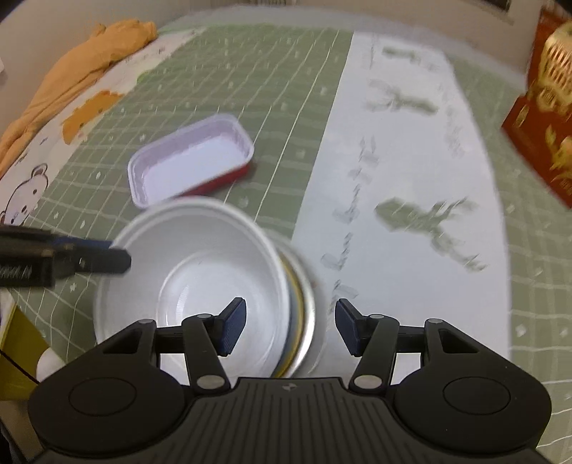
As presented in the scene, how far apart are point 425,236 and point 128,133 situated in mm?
556

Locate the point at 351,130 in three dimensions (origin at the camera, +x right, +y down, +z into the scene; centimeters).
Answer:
(10.1, -18.3, 40.5)

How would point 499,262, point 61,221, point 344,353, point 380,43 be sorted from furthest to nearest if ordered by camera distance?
point 380,43 > point 61,221 > point 499,262 > point 344,353

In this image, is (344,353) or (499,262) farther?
(499,262)

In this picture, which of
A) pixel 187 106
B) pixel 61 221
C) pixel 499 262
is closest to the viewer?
pixel 499 262

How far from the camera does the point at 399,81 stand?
49.5cm

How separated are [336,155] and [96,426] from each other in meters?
0.394

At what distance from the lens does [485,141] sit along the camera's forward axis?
40.1 centimetres

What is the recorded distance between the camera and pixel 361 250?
0.302 metres

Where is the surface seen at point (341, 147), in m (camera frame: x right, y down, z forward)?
(0.078, -0.143, 0.384)

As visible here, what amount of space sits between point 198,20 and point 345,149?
110.8cm

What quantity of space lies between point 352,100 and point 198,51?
20.58 inches

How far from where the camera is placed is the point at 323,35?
0.645m

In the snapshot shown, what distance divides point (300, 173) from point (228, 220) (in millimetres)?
218

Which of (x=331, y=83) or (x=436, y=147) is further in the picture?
(x=331, y=83)

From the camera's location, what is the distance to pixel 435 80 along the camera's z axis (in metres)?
0.506

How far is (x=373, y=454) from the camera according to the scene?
35 mm

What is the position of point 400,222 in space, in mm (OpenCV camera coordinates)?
(140, -24, 318)

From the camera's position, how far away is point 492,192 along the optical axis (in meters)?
0.339

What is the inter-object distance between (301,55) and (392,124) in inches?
13.53

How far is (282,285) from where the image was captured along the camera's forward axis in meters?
0.150

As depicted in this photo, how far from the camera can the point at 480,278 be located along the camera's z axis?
0.274 m

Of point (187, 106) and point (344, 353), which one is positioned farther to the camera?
point (187, 106)
